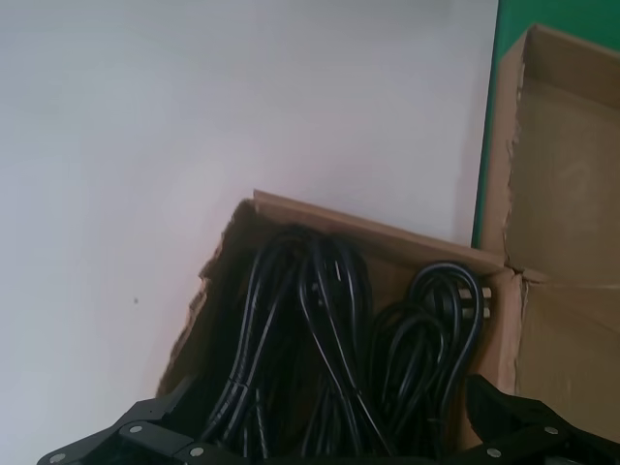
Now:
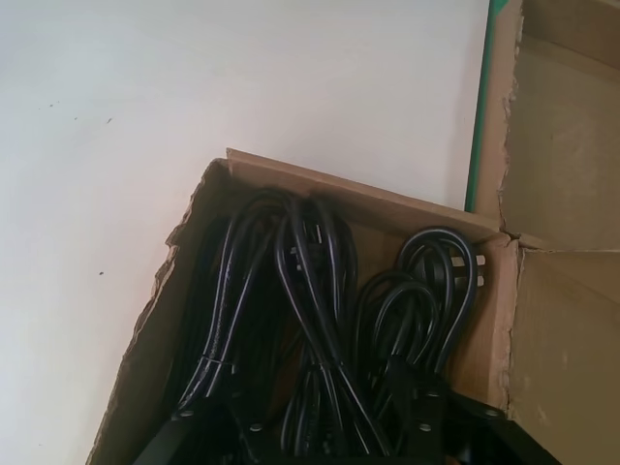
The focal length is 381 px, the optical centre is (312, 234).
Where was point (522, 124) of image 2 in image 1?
[526, 162]
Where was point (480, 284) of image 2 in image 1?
[486, 315]
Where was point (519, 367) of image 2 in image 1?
[525, 395]
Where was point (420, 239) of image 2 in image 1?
[430, 272]
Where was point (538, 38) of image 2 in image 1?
[539, 81]
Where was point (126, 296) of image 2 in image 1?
[158, 323]
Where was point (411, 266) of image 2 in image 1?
[421, 298]
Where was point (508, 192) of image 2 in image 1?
[513, 226]
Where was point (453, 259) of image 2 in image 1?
[461, 291]
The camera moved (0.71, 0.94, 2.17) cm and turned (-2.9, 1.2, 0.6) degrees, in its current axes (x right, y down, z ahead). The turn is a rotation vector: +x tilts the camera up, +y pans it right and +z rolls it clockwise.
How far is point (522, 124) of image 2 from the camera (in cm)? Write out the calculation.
In image 1: (526, 162)
Lens distortion: small
Corrected for the turn = (526, 162) rotated by (2.9, -1.2, -0.6) degrees = (517, 141)
Parallax in y = 141 - 124 = 17 px
Pixels from centre = 141 - 234 = -93 px
Depth = (focal length · move down - pixels from centre · move ahead) / parallax = (381 · 0.94 - (-93) · 2.17) / 17 = (358.14 - (-201.81)) / 17 = 559.95 / 17 = 32.9 cm
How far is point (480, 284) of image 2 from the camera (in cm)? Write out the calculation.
In image 1: (486, 315)
Lens distortion: small
Corrected for the turn = (486, 315) rotated by (2.9, -1.2, -0.6) degrees = (476, 293)
Parallax in y = 293 - 284 = 9 px, too small to triangulate
Estimated depth ≈ 24.4 cm
